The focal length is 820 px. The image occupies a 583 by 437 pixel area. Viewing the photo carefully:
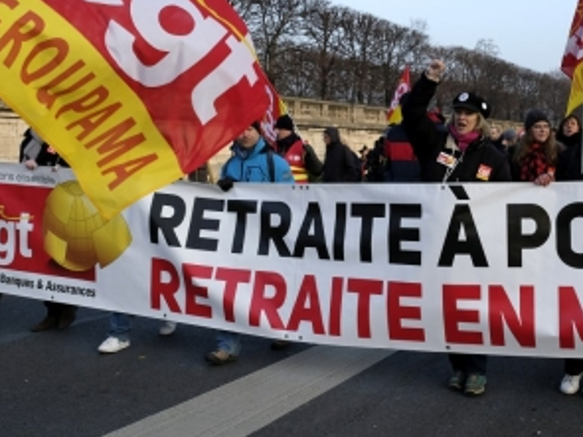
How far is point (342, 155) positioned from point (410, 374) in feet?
17.9

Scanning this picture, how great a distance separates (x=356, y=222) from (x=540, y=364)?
1.70 meters

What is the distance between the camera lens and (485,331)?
5055 mm

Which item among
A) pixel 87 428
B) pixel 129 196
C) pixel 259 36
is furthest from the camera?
pixel 259 36

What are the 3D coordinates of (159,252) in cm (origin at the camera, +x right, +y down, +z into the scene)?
(-95, 24, 608)

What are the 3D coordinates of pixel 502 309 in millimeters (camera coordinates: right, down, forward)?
(1300, 559, 5026)

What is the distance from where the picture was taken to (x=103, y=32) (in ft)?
12.3

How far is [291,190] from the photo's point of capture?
5694 mm

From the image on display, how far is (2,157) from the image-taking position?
82.7 ft

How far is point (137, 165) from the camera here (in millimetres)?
3763

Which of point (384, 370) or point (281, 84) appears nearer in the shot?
point (384, 370)

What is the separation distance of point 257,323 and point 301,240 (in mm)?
642

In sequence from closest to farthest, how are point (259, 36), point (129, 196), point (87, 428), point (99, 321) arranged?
1. point (129, 196)
2. point (87, 428)
3. point (99, 321)
4. point (259, 36)

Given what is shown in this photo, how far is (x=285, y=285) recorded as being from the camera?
222 inches

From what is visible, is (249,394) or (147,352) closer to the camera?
(249,394)

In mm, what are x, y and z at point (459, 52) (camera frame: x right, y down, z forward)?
(14005, -13840, 67262)

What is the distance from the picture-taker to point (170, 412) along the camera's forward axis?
16.2 feet

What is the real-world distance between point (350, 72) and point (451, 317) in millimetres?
47319

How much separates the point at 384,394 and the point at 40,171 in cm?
341

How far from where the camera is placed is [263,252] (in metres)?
5.73

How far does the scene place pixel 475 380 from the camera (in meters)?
5.11

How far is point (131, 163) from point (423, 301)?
2259 millimetres

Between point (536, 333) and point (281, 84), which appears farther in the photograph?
point (281, 84)
